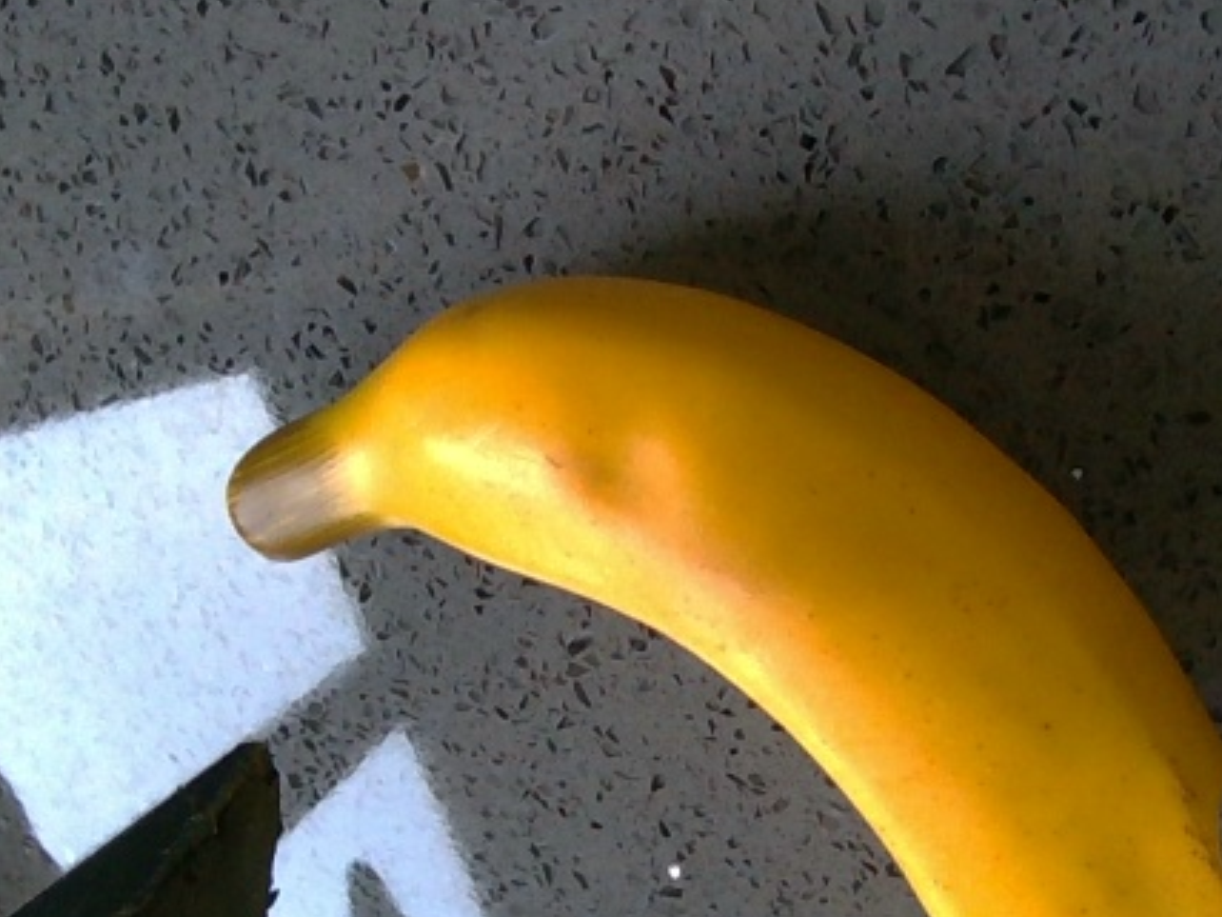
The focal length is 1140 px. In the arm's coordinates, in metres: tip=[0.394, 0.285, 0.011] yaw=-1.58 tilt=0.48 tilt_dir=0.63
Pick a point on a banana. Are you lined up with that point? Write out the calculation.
Banana: at (672, 455)
Spot straight below the gripper: (786, 717)
Gap right in the picture ≈ -0.012 m
Gap up in the picture ≈ 0.028 m
Picture right, in the arm's axes = (cos(yaw), sin(yaw)) = (cos(-1.58), sin(-1.58)) = (-0.009, -1.000)
Picture up, in the arm's axes = (-sin(yaw), cos(yaw)) = (1.000, -0.009)
Move = gap right × picture right + gap up × picture up = -0.012 × (-0.009, -1.000) + 0.028 × (1.000, -0.009) = (0.028, 0.012) m
Target = tip + move = (0.394, 0.285) + (0.028, 0.012) = (0.422, 0.297) m
Length of the move = √(0.028² + 0.012²) = 0.030 m
Lined up (within 0.02 m)? 0.030 ≥ 0.02, so no
